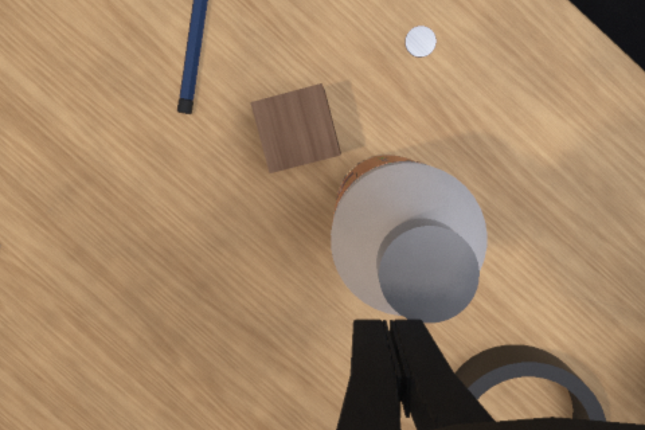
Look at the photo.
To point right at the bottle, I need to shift 0.3 inches right and 1.0 inches up.
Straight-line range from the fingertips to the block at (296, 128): 5.4 inches.
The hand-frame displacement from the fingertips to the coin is 1.4 inches right, 4.4 inches up and 6.1 inches forward.
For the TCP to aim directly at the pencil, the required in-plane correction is 4.0 inches left and 4.4 inches up.
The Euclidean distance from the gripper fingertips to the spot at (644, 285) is 9.3 inches.
